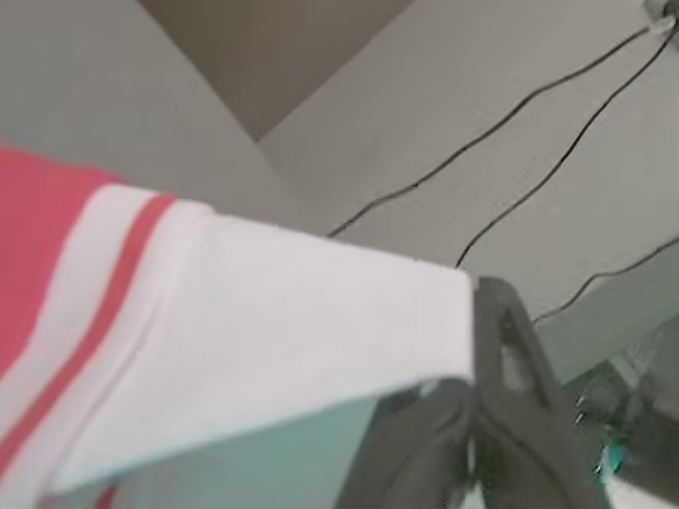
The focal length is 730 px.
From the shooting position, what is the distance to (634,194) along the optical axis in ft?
3.240

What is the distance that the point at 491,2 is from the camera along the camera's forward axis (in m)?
0.992

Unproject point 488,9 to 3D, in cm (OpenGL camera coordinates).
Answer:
(20.8, 34.3, -99.6)

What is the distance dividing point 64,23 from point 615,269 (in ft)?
2.593

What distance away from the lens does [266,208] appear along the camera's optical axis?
1.860 ft

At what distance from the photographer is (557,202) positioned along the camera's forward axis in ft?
3.375

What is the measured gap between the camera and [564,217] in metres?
1.029

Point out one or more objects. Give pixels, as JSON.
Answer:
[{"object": "striped sleeve", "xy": [227, 330]}]

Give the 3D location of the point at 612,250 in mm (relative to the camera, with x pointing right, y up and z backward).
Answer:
(398, 6, -1017)

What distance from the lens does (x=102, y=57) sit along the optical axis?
528 mm

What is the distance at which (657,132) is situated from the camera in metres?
0.956

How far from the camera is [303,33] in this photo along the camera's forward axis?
0.847 meters

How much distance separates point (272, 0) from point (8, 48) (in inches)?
17.55

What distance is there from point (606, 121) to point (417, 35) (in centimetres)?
29.8
